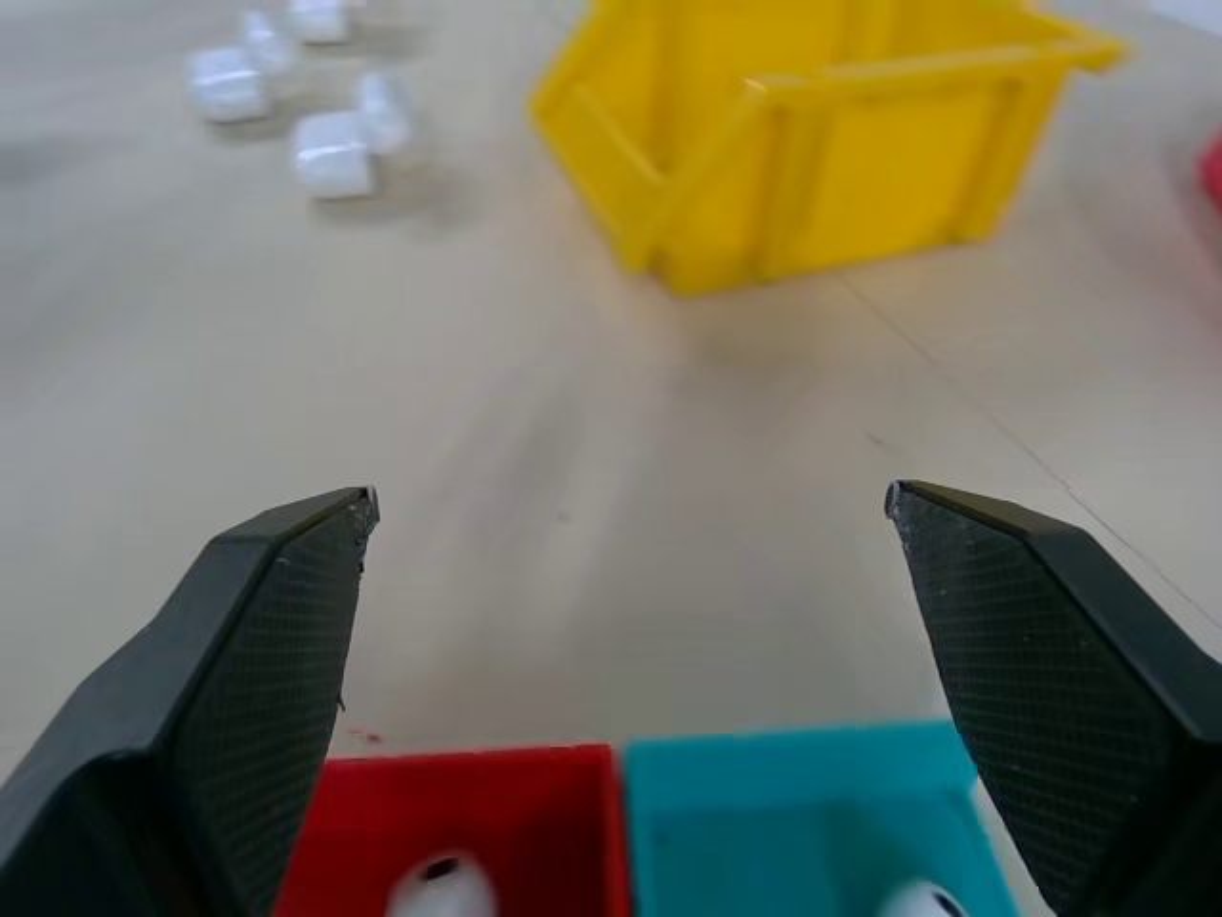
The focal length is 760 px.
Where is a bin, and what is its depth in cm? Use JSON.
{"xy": [820, 134], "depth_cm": 23.9}
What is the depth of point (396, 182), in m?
0.334
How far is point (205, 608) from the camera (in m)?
0.065
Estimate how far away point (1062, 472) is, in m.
0.238
